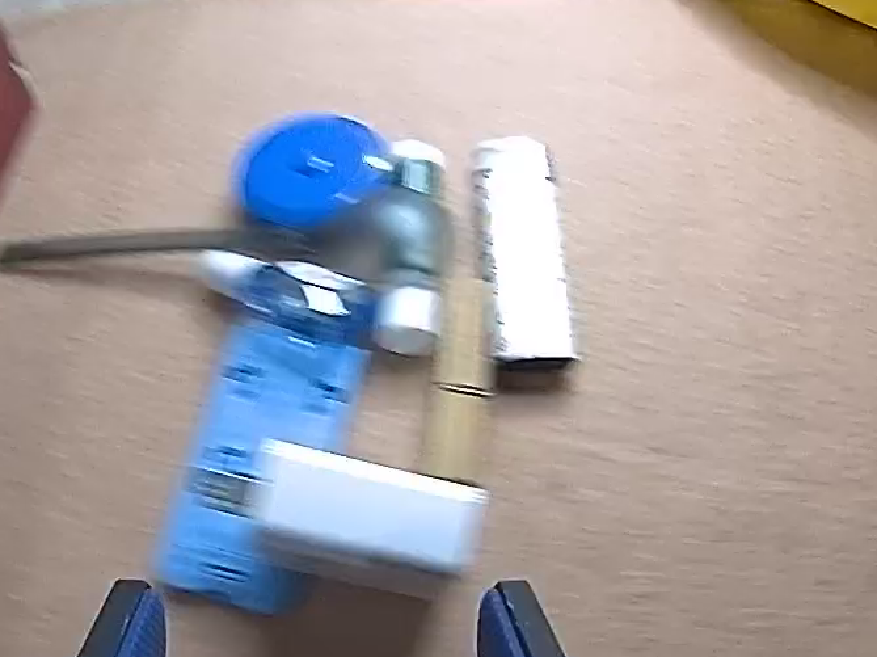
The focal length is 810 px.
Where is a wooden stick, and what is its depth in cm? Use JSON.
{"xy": [458, 399], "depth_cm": 20.7}
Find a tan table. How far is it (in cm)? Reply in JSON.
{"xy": [839, 531], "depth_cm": 18.2}
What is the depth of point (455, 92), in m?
0.277
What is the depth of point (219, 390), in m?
0.226
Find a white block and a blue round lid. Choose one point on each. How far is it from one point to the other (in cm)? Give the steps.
White block: at (365, 523), depth ≈ 17.0 cm
Blue round lid: at (307, 164), depth ≈ 25.2 cm
Offset in the image plane ≈ 10.1 cm
Depth offset = 25.2 - 17.0 = 8.2 cm
Distance = √(offset in the image plane² + depth offset²) = √(10.1² + 8.2²) = 13.0 cm
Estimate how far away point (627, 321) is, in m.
0.222
